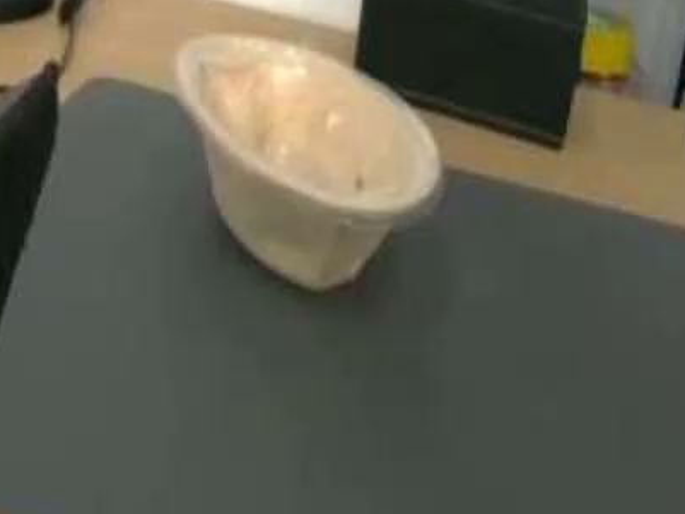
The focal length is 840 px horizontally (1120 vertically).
### Range to the surface at (164, 403)?
A: 0.406 m B: 0.121 m C: 0.222 m
A

### Which lies at the greater depth: the surface at (19, 415) or the surface at (263, 338)?
A: the surface at (263, 338) B: the surface at (19, 415)
A

### In the actual world, the surface at (598, 349) is how far from the surface at (19, 415)?
A: 0.464 m B: 0.228 m C: 0.325 m D: 0.662 m
C

### I need to know if the surface at (180, 253) is closer than 1 m to the camera.
A: No B: Yes
B

### Tell me how far into the scene the surface at (217, 344) sits, measured from the camera.
A: 0.446 m B: 0.821 m C: 0.242 m
A

### How far is the surface at (679, 29) from where the picture was taken?
A: 1.594 m B: 4.567 m C: 3.215 m D: 2.263 m
C

### Checking: how far is the surface at (263, 338) from the surface at (217, 344)?
A: 0.026 m B: 0.015 m
A

